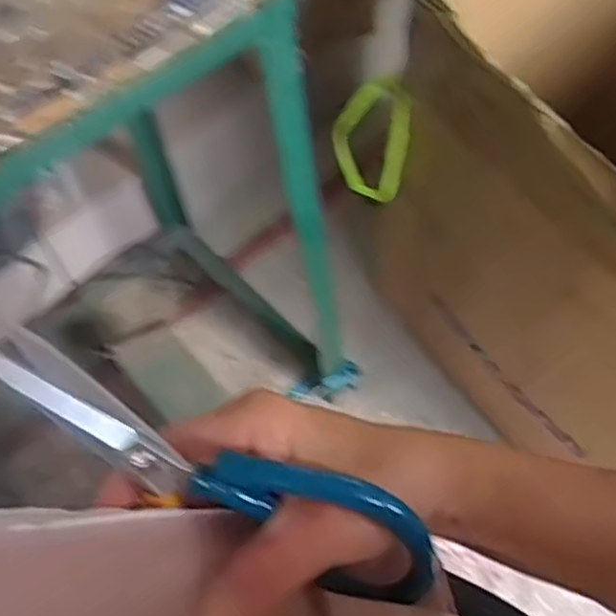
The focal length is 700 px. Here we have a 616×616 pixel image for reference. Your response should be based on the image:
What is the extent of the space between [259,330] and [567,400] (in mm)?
500

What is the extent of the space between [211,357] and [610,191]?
2.270 feet

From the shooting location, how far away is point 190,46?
0.438 m

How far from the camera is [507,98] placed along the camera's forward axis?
0.633m

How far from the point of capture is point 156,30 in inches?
17.09

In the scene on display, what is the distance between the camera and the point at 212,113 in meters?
1.122

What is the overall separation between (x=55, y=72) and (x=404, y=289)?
738mm

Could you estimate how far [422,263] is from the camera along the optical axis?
39.09 inches

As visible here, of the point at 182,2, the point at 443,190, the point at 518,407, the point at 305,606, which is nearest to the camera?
the point at 305,606

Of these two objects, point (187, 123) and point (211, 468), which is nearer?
point (211, 468)

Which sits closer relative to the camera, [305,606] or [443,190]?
[305,606]

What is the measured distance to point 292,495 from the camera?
0.797ft

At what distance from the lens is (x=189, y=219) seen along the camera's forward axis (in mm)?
1192

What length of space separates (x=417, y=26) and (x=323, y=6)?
0.397 metres

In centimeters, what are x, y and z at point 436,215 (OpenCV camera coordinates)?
(16.5, -11.9, 89.8)

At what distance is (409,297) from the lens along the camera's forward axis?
1.070 m

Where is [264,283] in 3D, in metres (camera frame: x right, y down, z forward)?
(-0.074, -0.042, 1.192)

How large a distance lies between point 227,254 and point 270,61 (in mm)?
728

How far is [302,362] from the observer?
1.070m

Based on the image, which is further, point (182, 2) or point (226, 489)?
point (182, 2)

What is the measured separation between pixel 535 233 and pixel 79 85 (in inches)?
18.73

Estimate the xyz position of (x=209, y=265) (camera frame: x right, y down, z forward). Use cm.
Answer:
(-16.2, -7.0, 114.3)

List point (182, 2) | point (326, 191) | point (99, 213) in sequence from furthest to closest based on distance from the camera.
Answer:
point (326, 191)
point (99, 213)
point (182, 2)
